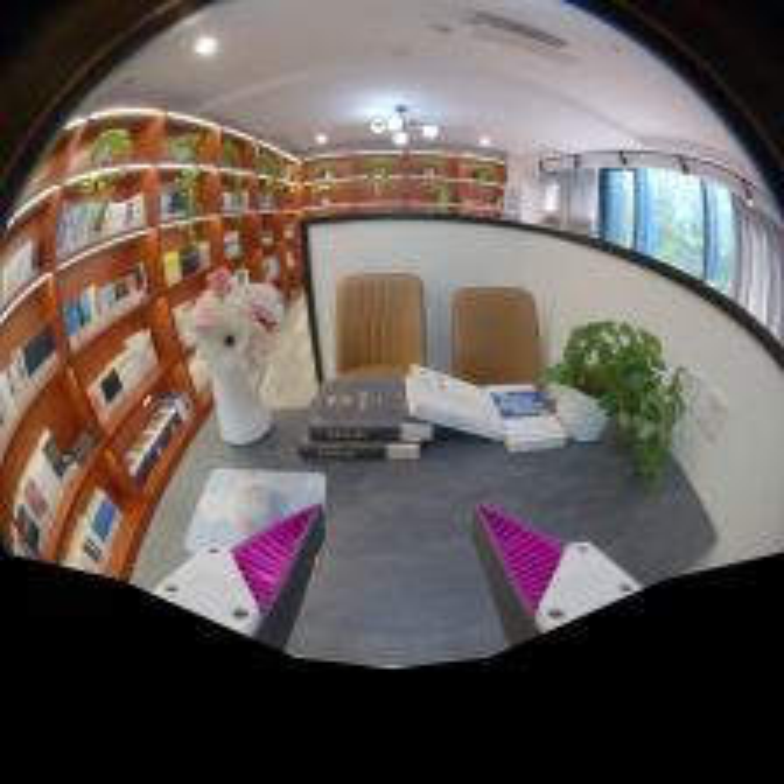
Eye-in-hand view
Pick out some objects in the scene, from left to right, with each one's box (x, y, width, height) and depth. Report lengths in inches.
- light blue mouse pad: [186, 469, 140, 84], 18.7 in
- pink flower: [206, 266, 25, 32], 16.5 in
- white flower vase: [214, 364, 59, 80], 23.3 in
- pink flower: [238, 284, 46, 38], 18.0 in
- black hardcover book: [298, 438, 122, 20], 22.6 in
- black hardcover book: [304, 378, 130, 63], 24.2 in
- green potted plant: [315, 161, 25, 17], 142.2 in
- brown leather chair: [336, 273, 91, 105], 55.1 in
- green potted plant: [420, 158, 21, 20], 143.0 in
- brown leather chair: [452, 287, 90, 98], 46.6 in
- green potted plant: [472, 164, 25, 18], 142.3 in
- green potted plant: [539, 322, 147, 161], 17.8 in
- white flower vase: [556, 385, 53, 56], 22.2 in

